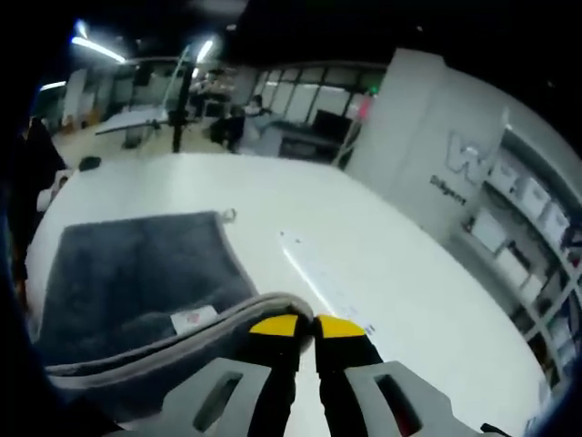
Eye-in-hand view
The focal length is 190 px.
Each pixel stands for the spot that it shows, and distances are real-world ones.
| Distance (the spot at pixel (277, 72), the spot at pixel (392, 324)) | 656 cm. |
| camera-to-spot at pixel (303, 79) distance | 411 cm. |
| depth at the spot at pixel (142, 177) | 35 cm. |
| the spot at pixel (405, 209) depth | 234 cm. |
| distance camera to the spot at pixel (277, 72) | 450 cm. |
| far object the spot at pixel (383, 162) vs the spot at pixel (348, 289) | The spot at pixel (383, 162). |
